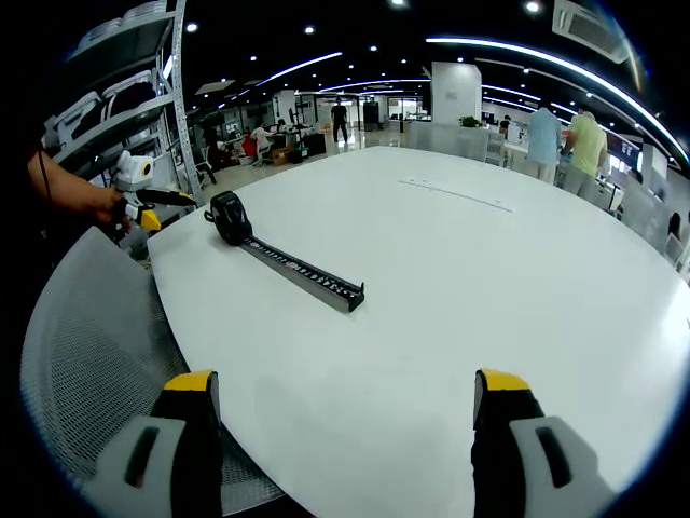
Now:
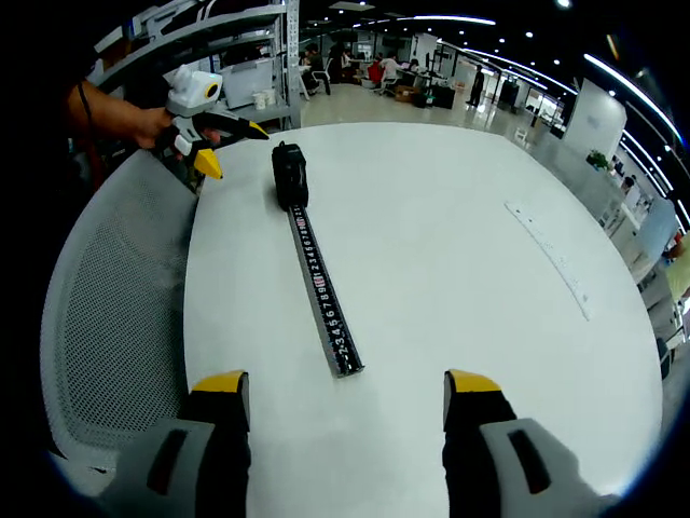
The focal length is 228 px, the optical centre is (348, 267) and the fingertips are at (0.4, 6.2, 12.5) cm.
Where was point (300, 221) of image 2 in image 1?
[253, 244]
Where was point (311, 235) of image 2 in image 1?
[268, 247]
